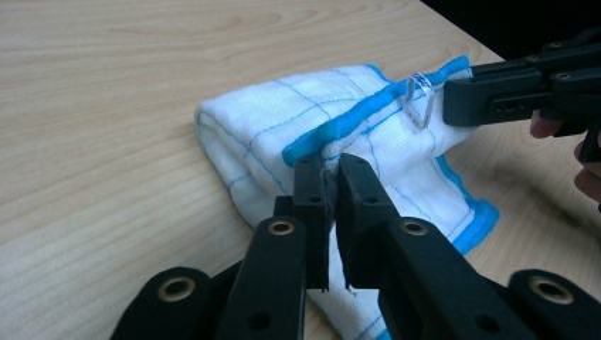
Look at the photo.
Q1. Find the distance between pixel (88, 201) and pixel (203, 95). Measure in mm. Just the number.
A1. 86

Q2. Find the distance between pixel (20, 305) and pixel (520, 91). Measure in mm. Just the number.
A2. 215

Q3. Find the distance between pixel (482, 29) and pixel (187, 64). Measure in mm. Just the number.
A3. 455

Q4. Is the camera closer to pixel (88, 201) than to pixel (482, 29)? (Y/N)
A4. Y

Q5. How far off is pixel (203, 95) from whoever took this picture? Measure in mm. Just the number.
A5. 182

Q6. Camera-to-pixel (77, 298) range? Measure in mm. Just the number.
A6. 104

